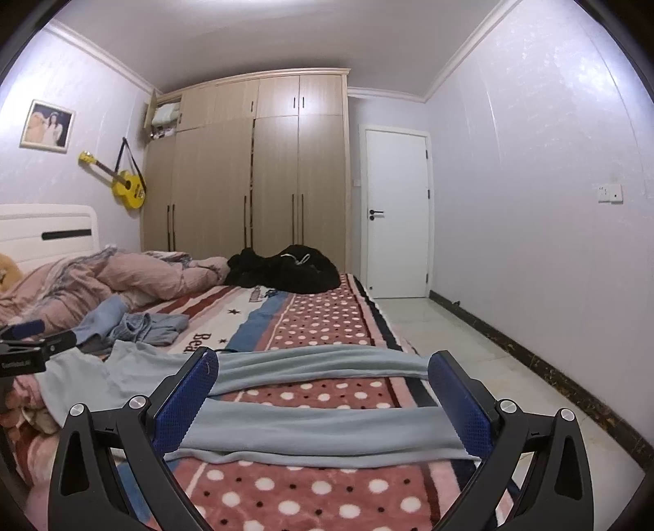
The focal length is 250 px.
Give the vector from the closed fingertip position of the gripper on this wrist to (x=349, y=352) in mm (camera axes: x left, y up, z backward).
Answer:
(-57, -115, -371)

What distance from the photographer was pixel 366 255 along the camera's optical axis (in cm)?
280.4

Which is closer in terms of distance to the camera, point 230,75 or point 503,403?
point 503,403

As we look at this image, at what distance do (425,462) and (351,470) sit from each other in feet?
0.276

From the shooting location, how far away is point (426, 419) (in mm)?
284

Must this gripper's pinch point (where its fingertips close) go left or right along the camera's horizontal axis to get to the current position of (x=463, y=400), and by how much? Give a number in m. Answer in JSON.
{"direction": "right", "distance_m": 0.050}

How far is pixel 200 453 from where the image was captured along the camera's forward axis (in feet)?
0.745

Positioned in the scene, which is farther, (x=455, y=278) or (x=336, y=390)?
(x=455, y=278)

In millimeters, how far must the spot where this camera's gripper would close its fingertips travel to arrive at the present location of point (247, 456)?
222

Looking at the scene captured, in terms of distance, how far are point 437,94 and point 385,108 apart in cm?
67.7

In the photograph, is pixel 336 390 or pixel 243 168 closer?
pixel 336 390

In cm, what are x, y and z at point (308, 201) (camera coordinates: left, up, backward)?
(10.9, 67.3, -212.4)

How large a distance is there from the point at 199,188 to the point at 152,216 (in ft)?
2.037

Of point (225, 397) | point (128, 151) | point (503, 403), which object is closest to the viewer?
point (503, 403)

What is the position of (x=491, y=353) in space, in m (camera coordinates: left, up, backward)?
(-1.170, -0.518, -1.382)

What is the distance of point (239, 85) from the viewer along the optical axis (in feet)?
6.185

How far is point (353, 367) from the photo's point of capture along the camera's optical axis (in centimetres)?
44.3

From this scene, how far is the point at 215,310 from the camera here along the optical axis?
839 millimetres

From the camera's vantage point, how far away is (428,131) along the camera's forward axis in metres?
2.489

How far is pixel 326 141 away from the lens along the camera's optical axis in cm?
202.1

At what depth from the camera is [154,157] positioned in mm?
2007

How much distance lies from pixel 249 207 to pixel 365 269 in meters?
1.446

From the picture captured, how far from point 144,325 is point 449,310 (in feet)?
8.341

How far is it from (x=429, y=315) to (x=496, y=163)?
1.515 m

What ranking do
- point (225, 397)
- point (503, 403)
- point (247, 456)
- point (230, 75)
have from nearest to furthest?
point (503, 403), point (247, 456), point (225, 397), point (230, 75)

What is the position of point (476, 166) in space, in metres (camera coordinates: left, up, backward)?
(-1.341, 0.963, -1.713)

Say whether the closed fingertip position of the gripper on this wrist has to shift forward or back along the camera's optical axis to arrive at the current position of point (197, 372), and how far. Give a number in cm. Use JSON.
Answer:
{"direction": "back", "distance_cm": 3.9}
